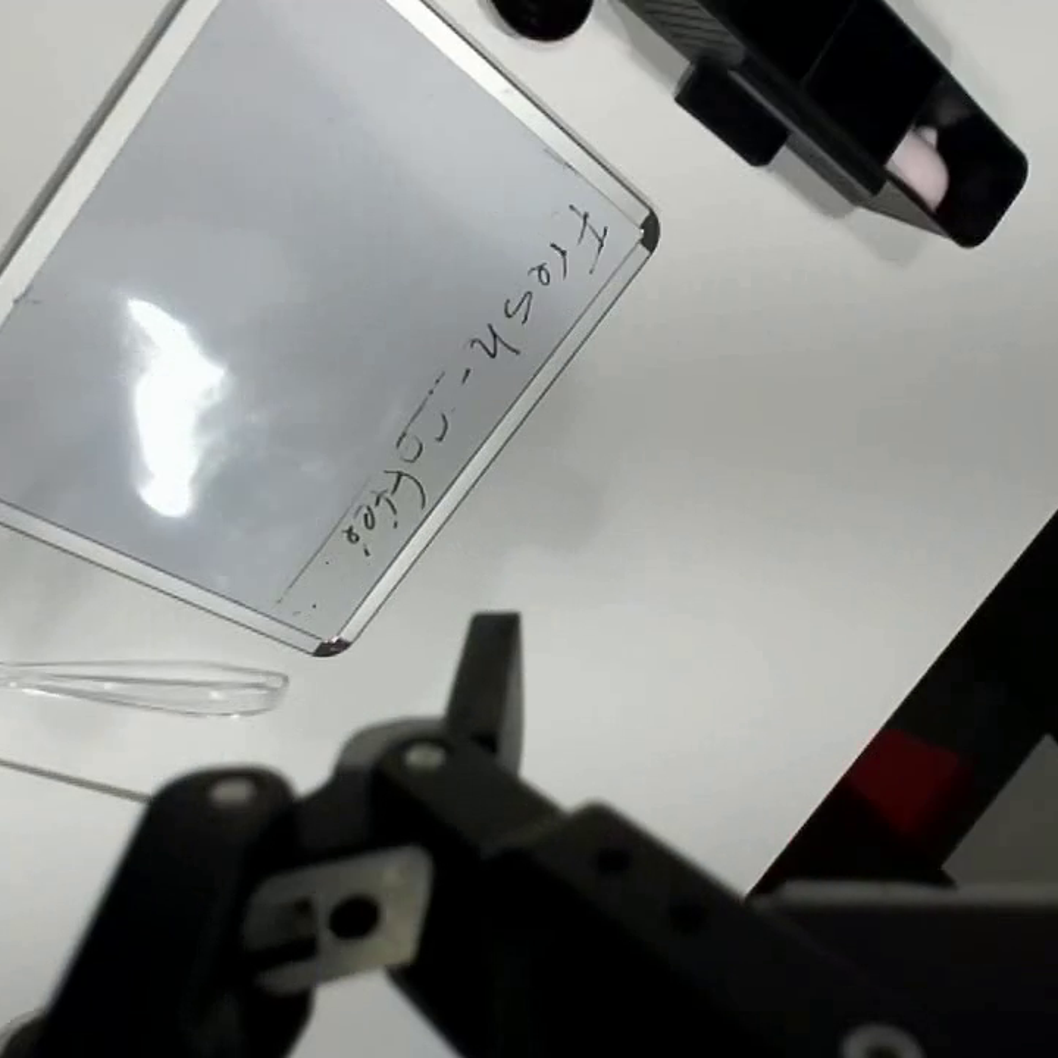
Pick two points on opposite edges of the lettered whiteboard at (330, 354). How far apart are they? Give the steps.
True size ≈ 28.2 cm
Edges: (63, 172), (490, 464)
Apparent size = √((490 − 63)² + (464 − 172)²) = 517 px
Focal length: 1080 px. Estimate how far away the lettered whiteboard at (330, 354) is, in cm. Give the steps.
Distance from the camera = focal length × true size ÷ apparent size = 1080 × 28.2 ÷ 517 = 58.9 cm
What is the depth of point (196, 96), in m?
0.525
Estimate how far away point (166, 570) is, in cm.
63.5
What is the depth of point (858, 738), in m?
0.986
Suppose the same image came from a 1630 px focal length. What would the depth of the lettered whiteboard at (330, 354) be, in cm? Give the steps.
Distance from the camera = focal length × true size ÷ apparent size = 1630 × 28.2 ÷ 517 = 88.9 cm
